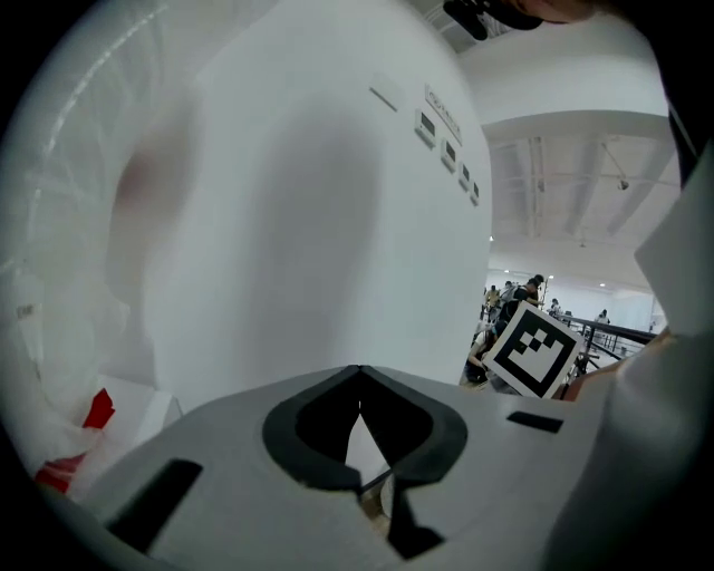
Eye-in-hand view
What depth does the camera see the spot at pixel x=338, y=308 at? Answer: ~28.4 centimeters
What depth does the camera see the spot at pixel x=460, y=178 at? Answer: ~50.6 centimeters
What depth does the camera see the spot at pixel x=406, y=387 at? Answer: ~7.7 centimeters
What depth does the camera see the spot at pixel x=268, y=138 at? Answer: ~17.3 centimeters
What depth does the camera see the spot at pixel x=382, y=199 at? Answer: ~30.8 centimeters
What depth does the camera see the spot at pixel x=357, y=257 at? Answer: ~29.3 centimeters
